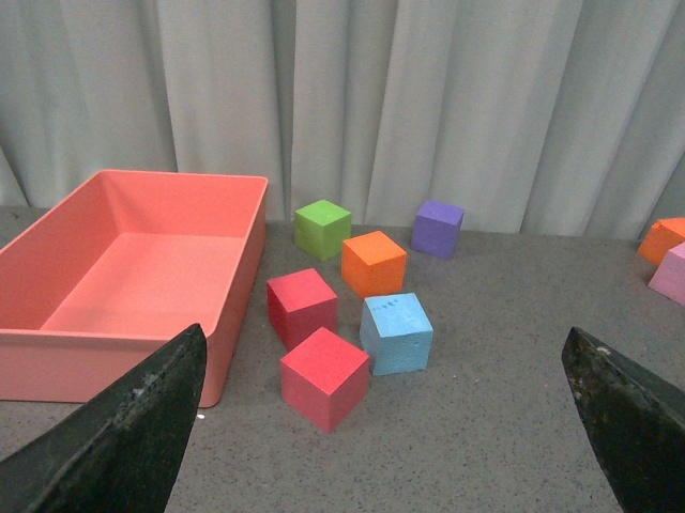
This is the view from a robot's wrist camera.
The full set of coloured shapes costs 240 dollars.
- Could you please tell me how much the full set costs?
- 240 dollars
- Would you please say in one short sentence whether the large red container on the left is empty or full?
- The container is empty.
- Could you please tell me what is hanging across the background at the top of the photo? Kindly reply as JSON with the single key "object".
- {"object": "grey curtain"}
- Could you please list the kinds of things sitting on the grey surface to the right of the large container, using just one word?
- Cubes
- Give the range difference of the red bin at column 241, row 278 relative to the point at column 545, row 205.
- about -25.6 centimeters
